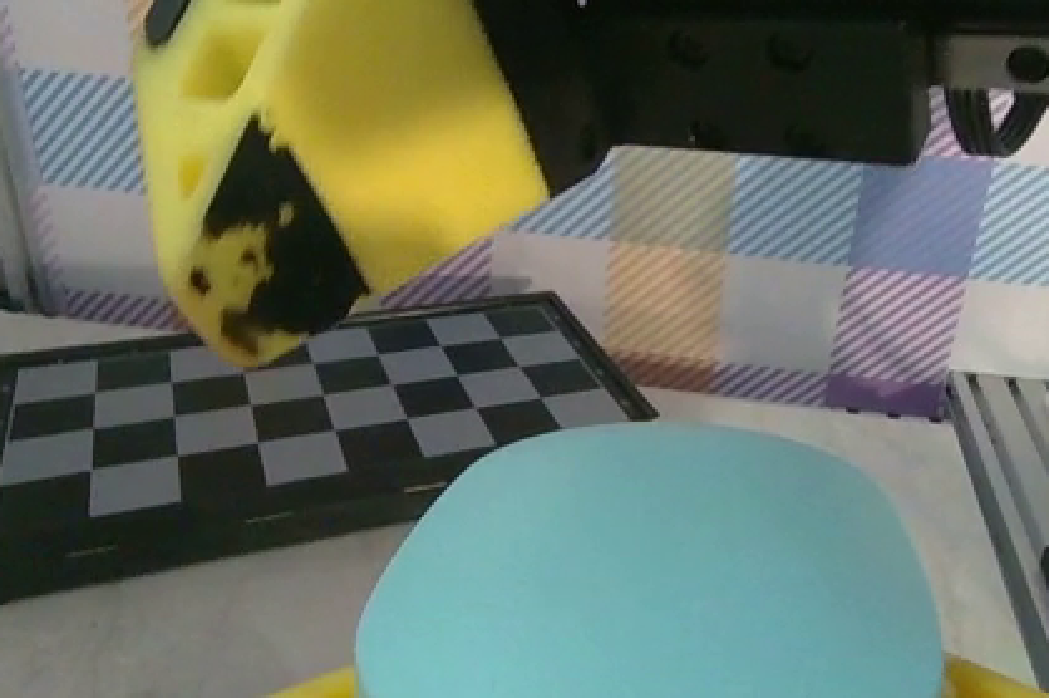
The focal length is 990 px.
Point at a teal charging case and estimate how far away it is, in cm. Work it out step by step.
Pixel: (651, 656)
Opposite edges: (360, 680), (942, 680)
Apparent span = 942 - 360 = 582 px
Physical span: about 3.6 cm
Depth = focal length * physical span / apparent span = 990 * 3.6 / 582 = 6.1 cm
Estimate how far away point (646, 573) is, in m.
0.069
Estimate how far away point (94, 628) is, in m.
0.451
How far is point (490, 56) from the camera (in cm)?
13.2
